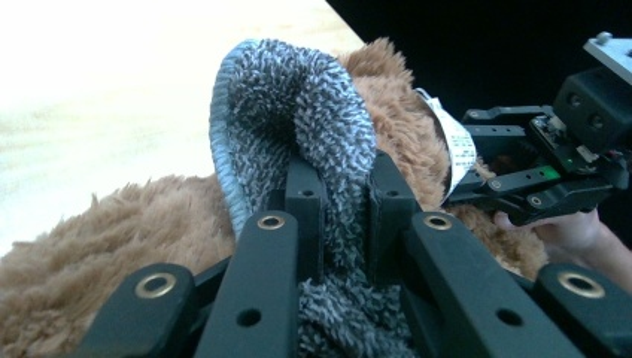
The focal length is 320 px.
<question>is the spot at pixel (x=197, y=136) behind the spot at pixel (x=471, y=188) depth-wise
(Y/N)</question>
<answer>Y.</answer>
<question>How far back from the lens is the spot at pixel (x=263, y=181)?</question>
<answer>0.114 metres.</answer>
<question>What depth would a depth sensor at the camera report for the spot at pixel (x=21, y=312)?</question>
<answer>0.087 metres.</answer>
